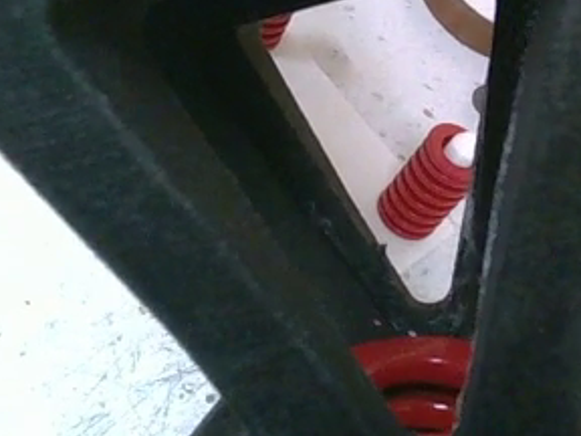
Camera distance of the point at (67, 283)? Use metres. Around 0.299 m
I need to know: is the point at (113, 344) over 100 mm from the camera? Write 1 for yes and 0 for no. 1
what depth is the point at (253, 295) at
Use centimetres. Around 5.9 cm
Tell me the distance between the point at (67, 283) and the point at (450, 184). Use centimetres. Around 15.1 cm
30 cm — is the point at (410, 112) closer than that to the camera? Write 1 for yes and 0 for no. 0
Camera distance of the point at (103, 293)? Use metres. Around 0.301 m
